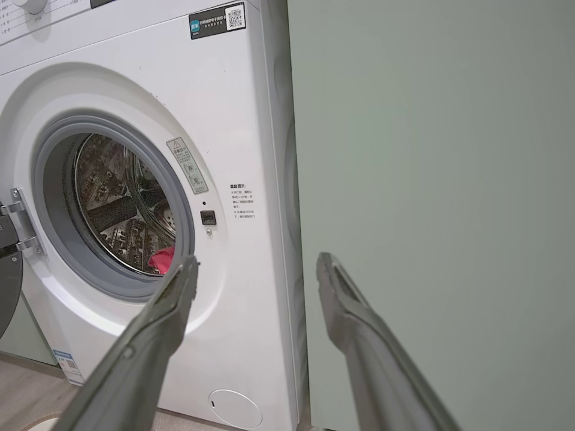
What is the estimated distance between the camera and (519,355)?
40.0 cm

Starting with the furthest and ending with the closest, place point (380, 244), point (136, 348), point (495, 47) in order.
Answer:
point (380, 244) → point (495, 47) → point (136, 348)

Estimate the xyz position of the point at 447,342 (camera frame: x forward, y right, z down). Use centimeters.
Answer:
(41.2, 21.6, 17.3)

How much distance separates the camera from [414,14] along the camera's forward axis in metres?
0.29

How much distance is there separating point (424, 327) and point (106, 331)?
22.98 inches

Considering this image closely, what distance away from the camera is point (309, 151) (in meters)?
0.35

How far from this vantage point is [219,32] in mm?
321

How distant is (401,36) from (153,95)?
0.964ft

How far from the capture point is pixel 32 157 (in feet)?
1.49

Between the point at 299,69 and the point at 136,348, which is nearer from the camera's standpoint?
the point at 136,348

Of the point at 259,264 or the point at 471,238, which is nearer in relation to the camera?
the point at 471,238

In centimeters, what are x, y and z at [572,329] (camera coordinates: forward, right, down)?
(37.6, 35.0, 14.0)

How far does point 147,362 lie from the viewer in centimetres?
6.4

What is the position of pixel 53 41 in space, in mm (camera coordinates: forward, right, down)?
(363, -329, -247)

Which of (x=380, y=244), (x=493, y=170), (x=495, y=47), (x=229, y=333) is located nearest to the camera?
(x=495, y=47)

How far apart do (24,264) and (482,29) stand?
0.83 metres

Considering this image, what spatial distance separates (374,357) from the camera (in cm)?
6.9

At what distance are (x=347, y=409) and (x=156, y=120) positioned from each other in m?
0.55

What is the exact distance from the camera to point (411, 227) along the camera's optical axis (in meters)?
0.36

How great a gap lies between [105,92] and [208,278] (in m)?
0.32

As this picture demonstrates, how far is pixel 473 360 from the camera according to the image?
1.364 ft

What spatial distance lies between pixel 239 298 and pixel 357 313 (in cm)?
39.3

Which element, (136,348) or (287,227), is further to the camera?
(287,227)
